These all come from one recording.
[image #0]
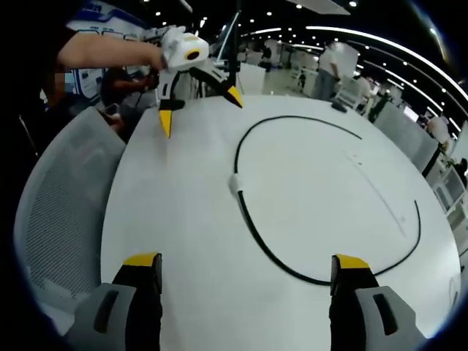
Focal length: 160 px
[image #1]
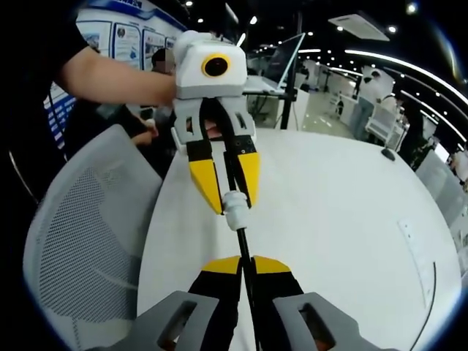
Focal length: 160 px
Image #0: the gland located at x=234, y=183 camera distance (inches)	10.2
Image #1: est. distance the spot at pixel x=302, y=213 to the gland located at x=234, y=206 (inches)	7.7
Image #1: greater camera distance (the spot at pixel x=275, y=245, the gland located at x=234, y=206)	spot at pixel x=275, y=245
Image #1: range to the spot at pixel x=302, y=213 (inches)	10.6
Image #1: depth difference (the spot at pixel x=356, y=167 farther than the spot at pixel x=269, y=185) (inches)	3.2
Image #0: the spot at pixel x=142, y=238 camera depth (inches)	7.1
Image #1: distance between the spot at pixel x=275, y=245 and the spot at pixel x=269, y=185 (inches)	5.2
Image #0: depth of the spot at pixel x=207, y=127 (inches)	15.4
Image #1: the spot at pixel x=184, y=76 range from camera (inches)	4.7
